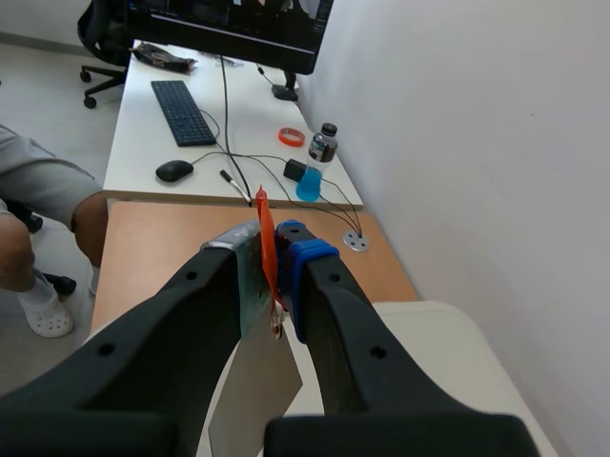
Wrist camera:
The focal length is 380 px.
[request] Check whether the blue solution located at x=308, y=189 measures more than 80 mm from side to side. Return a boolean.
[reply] false
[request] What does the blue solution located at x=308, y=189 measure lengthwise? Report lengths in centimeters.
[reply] 9.1 cm
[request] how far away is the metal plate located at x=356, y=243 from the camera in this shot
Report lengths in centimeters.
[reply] 97.1 cm
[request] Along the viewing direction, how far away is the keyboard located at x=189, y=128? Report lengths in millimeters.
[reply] 1095 mm
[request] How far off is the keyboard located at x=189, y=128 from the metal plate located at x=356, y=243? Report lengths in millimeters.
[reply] 596 mm
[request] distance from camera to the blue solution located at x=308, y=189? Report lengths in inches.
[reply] 40.2 in
